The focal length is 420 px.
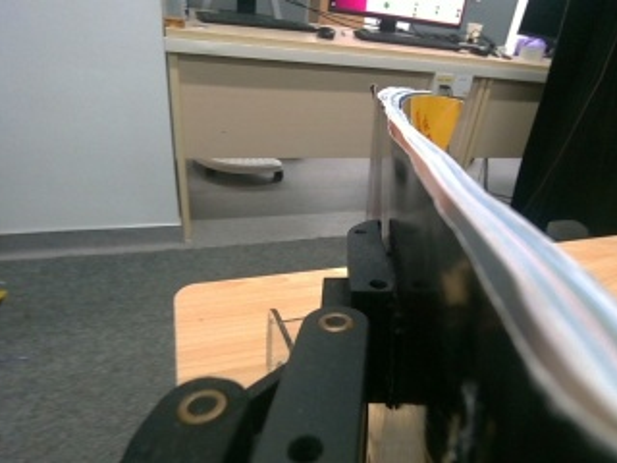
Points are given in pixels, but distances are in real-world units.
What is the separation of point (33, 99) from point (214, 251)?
720 mm

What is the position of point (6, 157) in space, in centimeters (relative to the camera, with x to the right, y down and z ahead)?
(-92.2, -22.8, 136.1)

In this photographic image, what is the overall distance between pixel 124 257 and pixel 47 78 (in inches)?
23.96

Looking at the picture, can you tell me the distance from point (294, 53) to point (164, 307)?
913mm

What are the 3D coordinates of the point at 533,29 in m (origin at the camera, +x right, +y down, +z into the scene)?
(1.145, -1.029, 2.016)

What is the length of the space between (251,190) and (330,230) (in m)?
0.47

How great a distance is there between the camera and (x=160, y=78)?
1.34 m

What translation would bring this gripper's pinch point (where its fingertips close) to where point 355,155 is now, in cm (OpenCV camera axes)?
(16.8, -30.7, 152.7)

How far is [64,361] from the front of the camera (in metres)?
1.15

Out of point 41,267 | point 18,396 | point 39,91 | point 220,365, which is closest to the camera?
point 220,365

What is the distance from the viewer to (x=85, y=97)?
4.335ft

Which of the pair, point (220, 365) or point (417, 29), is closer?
point (220, 365)

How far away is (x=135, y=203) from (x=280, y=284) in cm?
118.5

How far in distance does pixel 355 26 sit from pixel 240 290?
1622mm

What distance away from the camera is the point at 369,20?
1837 mm

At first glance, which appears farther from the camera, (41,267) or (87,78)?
(41,267)

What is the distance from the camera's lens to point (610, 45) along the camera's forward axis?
128.7 cm

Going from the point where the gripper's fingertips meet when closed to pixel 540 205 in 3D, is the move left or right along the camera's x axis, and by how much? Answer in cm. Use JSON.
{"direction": "right", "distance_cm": 90.2}

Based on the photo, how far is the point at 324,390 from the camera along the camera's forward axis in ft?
0.20

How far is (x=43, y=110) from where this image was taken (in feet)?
4.32

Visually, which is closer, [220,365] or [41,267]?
[220,365]

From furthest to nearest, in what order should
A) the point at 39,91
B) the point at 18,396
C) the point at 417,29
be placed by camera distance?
the point at 417,29, the point at 39,91, the point at 18,396

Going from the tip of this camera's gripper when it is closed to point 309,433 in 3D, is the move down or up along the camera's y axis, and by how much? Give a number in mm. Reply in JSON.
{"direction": "down", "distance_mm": 19}

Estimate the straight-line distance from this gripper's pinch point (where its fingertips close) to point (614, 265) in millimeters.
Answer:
684

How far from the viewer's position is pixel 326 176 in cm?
221.1

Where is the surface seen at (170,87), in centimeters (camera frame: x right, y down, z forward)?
(-43.4, -45.7, 136.5)

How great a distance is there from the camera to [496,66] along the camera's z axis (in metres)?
1.56
